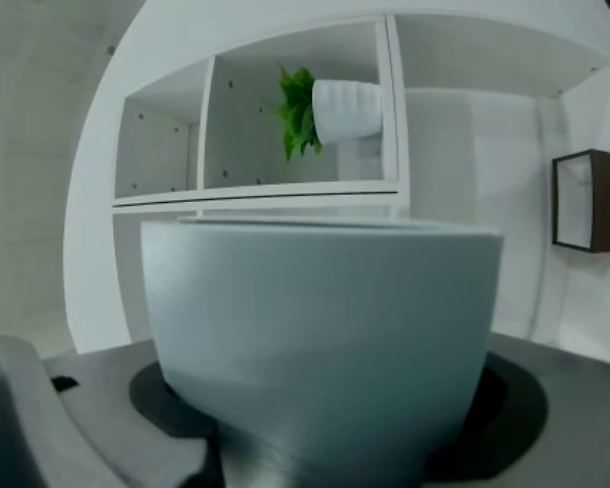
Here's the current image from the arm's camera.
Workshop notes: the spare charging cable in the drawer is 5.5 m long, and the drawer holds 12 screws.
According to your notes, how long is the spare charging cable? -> The spare charging cable is 5.5 m long.
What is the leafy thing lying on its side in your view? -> It is a small potted plant.
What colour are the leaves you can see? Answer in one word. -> Green
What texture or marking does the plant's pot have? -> The pot has a ribbed surface with faint ridges.
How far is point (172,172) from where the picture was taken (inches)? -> Approx. 23.3 inches
